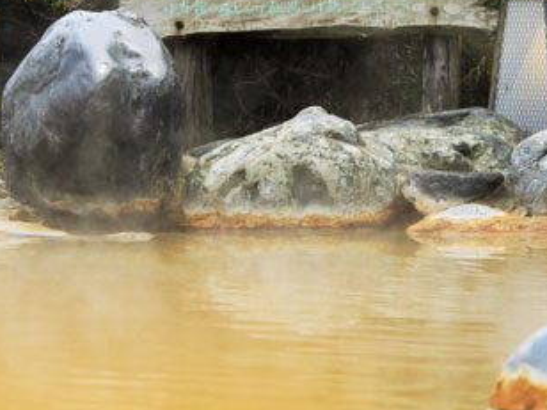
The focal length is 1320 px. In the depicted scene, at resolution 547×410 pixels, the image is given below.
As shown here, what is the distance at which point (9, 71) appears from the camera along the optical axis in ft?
30.0

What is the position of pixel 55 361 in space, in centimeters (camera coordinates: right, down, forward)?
(-65, 46, 399)

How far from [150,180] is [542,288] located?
8.40 ft

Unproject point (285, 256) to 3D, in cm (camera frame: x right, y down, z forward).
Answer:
(5, 24, 608)

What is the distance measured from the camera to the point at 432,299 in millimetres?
4892

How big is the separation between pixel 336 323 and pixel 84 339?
2.77 feet

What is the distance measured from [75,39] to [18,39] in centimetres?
222

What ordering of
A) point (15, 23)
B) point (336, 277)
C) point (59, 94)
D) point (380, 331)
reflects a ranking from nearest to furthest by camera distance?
point (380, 331) < point (336, 277) < point (59, 94) < point (15, 23)

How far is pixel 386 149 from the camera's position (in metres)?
7.37

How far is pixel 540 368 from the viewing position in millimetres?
3170

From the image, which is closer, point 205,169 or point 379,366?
point 379,366

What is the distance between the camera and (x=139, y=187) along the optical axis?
22.7 feet

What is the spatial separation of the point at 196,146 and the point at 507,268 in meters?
3.23

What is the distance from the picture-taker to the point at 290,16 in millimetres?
8114

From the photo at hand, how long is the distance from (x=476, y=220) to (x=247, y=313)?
7.70ft

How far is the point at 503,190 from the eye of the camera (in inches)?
280

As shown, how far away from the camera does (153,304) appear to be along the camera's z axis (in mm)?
4908

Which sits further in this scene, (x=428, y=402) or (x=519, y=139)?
(x=519, y=139)

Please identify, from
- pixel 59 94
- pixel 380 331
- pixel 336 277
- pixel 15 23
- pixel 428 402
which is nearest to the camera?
pixel 428 402

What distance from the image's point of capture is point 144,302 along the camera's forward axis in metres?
4.95

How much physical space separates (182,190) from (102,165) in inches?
20.9

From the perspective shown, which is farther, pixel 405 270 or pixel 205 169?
pixel 205 169

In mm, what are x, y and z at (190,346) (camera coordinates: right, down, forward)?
(-256, 443, 4156)
